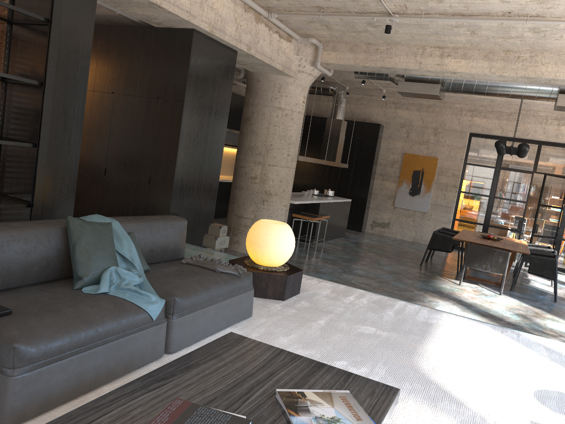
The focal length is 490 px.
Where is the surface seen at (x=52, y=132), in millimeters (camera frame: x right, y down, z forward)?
(-1963, -681, 4180)

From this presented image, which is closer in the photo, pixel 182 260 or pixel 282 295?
pixel 182 260

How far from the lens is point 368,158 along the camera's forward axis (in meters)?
13.5

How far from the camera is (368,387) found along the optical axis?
2163 mm

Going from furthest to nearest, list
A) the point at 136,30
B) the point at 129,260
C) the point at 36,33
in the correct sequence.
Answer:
the point at 136,30 > the point at 36,33 > the point at 129,260

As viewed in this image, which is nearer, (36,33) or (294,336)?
(294,336)

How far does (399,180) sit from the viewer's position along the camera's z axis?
1349 cm

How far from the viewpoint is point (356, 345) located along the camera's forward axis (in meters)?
3.53

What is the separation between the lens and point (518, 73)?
6.73 meters

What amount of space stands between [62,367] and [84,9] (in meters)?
3.28

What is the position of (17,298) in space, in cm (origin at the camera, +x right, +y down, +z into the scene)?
(-130, 43, 240)

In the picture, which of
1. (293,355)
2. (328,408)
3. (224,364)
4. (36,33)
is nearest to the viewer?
(328,408)

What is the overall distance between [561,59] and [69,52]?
6.04m

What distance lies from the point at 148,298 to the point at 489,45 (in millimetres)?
6026

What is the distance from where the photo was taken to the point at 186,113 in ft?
19.2

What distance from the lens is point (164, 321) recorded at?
280 cm

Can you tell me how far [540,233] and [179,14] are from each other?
10394 millimetres

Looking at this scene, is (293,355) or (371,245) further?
(371,245)

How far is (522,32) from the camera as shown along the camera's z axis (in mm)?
5950

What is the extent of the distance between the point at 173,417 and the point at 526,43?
6623 mm

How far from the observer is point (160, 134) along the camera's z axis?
234 inches

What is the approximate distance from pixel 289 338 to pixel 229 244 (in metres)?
5.15

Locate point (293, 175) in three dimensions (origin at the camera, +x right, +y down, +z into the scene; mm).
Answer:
(189, -644, 8583)
